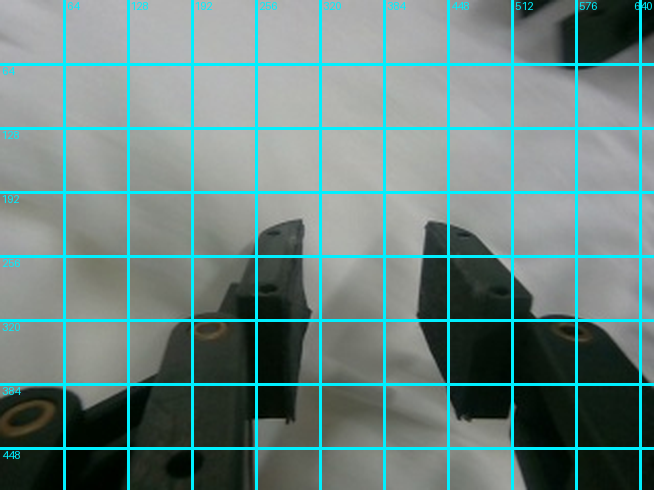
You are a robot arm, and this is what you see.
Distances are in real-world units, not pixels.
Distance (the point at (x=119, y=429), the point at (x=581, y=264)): 197mm.
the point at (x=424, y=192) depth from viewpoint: 193mm.
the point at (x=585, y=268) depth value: 198mm.
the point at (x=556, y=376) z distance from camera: 63mm.
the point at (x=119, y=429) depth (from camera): 67mm.
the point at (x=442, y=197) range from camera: 196mm.
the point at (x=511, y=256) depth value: 196mm.
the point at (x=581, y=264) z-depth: 198mm.
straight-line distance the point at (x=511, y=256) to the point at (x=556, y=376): 142mm.
